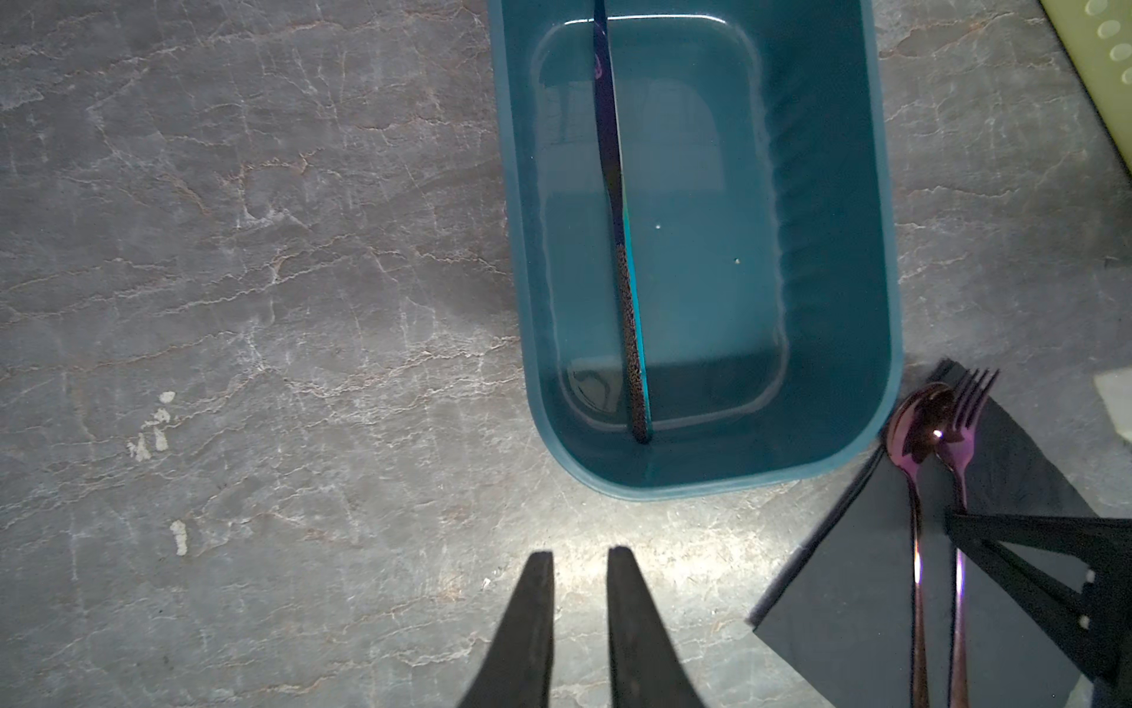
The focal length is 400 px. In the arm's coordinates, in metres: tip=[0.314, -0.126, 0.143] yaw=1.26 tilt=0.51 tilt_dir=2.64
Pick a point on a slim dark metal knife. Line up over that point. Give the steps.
Slim dark metal knife: at (618, 233)
Where the gripper would land: (544, 454)
Offset right in the image ≈ 0.041 m
Offset up in the image ≈ 0.114 m
Image right, in the arm's axes = (cos(yaw), sin(yaw)) = (cos(1.26), sin(1.26)) = (0.306, 0.952)
Image up, in the arm's axes = (-sin(yaw), cos(yaw)) = (-0.952, 0.306)
Move = offset right × image right + offset up × image up = 0.041 × (0.306, 0.952) + 0.114 × (-0.952, 0.306) = (-0.096, 0.074) m
Goal = tip + move = (0.314, -0.126) + (-0.096, 0.074) = (0.218, -0.052) m
Length of the move = √((-0.096)² + 0.074²) = 0.121 m
Lined up before the move (within 0.02 m)? 0.121 ≥ 0.02, so no
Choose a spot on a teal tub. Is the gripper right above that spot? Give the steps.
Teal tub: at (882, 306)
Where the gripper would land: (544, 454)
Offset right in the image ≈ 0.147 m
Offset up in the image ≈ 0.070 m
Image right, in the arm's axes = (cos(yaw), sin(yaw)) = (cos(1.26), sin(1.26)) = (0.306, 0.952)
Image up, in the arm's axes = (-sin(yaw), cos(yaw)) = (-0.952, 0.306)
Move = offset right × image right + offset up × image up = 0.147 × (0.306, 0.952) + 0.070 × (-0.952, 0.306) = (-0.022, 0.161) m
Goal = tip + move = (0.314, -0.126) + (-0.022, 0.161) = (0.292, 0.035) m
Length of the move = √((-0.022)² + 0.161²) = 0.162 m
Lined up (within 0.02 m)? 0.162 ≥ 0.02, so no
